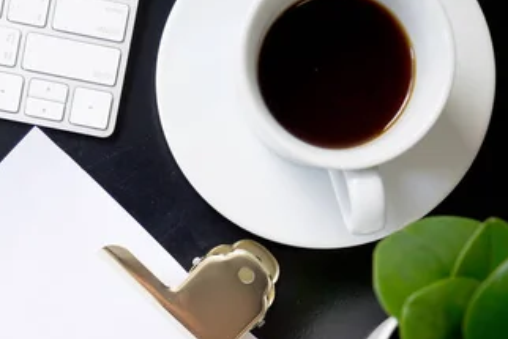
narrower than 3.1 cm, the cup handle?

Yes.

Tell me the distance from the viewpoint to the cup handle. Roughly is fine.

The depth is 49 cm.

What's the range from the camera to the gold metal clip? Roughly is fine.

56 cm or so.

